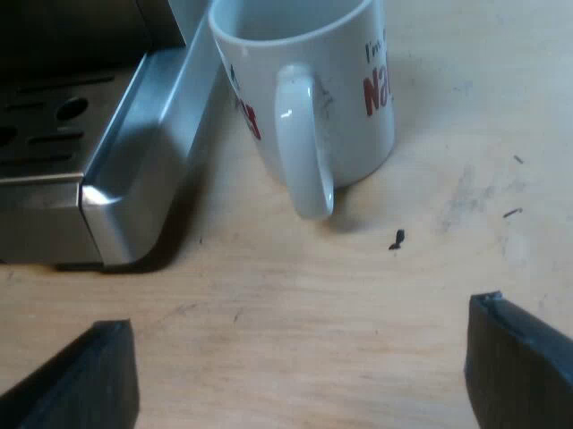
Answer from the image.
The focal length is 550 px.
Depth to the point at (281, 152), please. 23.4 centimetres
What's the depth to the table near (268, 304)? 26.4 centimetres
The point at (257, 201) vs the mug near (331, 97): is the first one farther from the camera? Yes
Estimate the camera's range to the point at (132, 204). 26.5 centimetres
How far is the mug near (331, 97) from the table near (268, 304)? 10.3 centimetres
